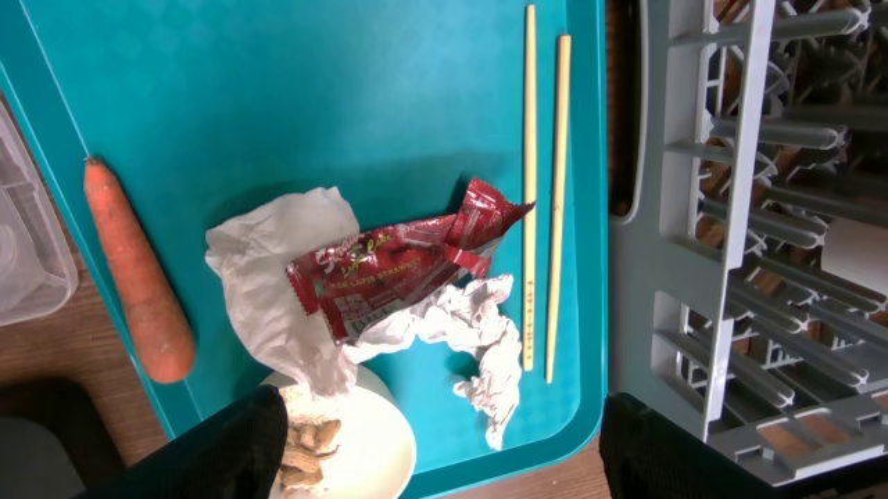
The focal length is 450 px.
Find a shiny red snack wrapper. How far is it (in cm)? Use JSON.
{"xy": [365, 276], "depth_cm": 25.0}
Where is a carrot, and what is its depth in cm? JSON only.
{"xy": [156, 318], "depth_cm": 24.6}
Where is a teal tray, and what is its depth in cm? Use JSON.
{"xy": [244, 101], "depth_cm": 24.0}
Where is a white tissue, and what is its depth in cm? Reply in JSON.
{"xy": [303, 221], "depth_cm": 25.4}
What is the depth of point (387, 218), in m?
0.28
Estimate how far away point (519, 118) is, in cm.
27.0
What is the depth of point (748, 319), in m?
0.35
